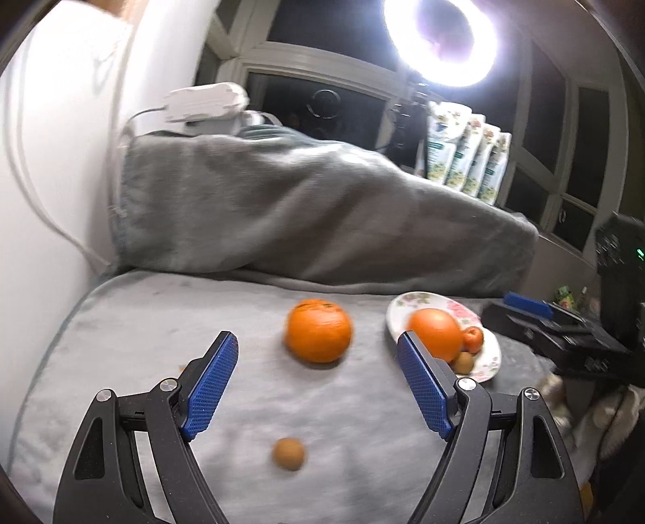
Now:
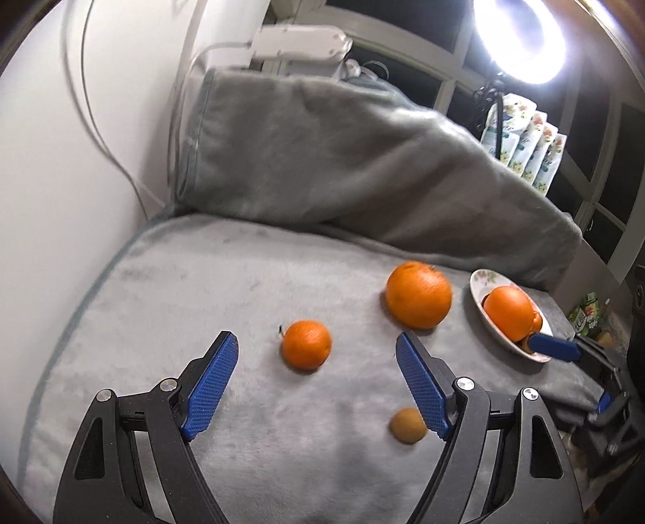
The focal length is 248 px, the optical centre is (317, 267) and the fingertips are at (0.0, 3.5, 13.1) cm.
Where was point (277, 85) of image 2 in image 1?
[183, 148]
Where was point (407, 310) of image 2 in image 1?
[301, 347]
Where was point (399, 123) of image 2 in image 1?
[292, 165]
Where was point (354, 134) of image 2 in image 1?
[251, 185]
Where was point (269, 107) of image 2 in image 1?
[179, 170]
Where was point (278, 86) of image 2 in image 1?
[184, 149]
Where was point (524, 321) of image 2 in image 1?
[449, 342]
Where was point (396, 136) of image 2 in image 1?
[291, 179]
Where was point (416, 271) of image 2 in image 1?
[306, 309]
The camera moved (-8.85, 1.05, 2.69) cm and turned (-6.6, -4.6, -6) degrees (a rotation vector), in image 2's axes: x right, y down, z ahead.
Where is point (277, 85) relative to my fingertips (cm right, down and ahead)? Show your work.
Same point in image 1: (183, 148)
Lens distortion: too large to triangulate
Depth: about 22.8 cm
Right of the camera: about -4.6 cm
Down from the camera: about -21.2 cm
Offset = (right, down, depth) - fingertips = (-4.6, -21.2, 22.8) - (0.0, 3.5, 13.1) = (-4.6, -24.7, 9.7) cm
Would closing now pinch that exact spot? no
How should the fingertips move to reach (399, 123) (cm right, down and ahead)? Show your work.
Same point in image 1: (292, 165)
Lens distortion: too large to triangulate
Depth: about 24.4 cm
Right of the camera: about 9.6 cm
Down from the camera: about -16.9 cm
Offset = (right, down, depth) - fingertips = (9.6, -16.9, 24.4) - (0.0, 3.5, 13.1) = (9.6, -20.4, 11.3) cm
Would closing now pinch that exact spot? no
